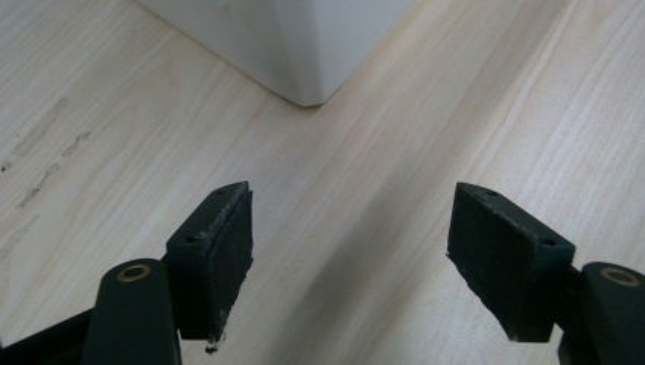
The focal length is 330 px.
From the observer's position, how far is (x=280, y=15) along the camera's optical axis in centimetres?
10.6

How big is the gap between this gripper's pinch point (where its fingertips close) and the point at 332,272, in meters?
0.051

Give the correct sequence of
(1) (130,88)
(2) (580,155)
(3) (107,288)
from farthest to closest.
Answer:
(1) (130,88)
(2) (580,155)
(3) (107,288)

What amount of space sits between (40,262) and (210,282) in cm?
15.2

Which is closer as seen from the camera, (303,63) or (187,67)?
(303,63)

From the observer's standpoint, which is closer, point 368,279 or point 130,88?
point 368,279

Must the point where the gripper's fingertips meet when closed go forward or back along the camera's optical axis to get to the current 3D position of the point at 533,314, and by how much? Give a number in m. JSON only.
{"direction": "back", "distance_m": 0.042}

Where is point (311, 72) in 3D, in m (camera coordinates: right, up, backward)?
(-0.005, 0.046, -0.138)

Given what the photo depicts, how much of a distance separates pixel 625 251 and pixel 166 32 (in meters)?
0.258

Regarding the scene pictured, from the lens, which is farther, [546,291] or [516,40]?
[516,40]

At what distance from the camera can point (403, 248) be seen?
0.152 m

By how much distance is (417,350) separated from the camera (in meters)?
0.141

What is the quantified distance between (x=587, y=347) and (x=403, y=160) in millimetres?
110

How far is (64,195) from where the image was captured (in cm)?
17.1

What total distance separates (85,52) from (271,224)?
15.3 cm

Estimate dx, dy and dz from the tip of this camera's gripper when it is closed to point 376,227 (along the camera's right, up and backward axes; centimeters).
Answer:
(1.6, -1.3, -4.2)

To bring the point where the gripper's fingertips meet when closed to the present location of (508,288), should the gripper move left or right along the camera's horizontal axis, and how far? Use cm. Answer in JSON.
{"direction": "right", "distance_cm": 3.4}

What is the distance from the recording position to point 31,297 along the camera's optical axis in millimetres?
160

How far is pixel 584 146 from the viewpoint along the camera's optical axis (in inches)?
6.21

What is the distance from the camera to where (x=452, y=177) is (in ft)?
0.520

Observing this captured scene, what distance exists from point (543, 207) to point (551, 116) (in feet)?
0.154

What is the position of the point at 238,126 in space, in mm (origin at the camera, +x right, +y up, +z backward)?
(-44, 29, -173)

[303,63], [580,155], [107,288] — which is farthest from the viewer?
[580,155]

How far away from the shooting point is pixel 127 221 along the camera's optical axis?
16.5 centimetres

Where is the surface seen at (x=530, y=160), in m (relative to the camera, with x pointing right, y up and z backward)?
(0.100, 0.011, -0.158)

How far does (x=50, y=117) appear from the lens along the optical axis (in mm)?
183

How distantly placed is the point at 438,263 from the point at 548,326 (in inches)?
3.03
